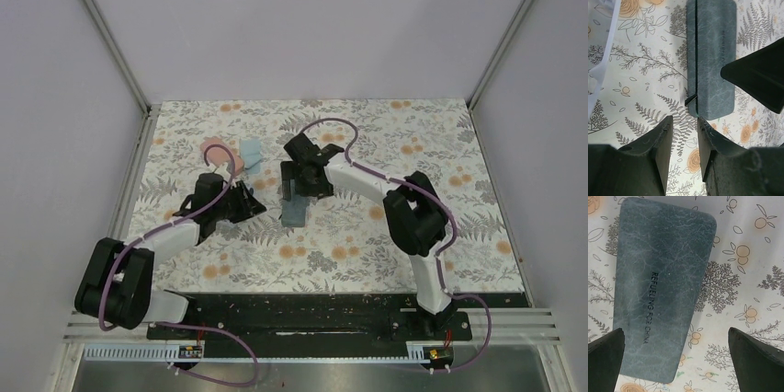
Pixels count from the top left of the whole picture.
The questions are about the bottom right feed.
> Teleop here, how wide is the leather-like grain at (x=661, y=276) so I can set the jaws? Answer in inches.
2.5 in
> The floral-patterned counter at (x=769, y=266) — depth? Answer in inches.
6.1 in
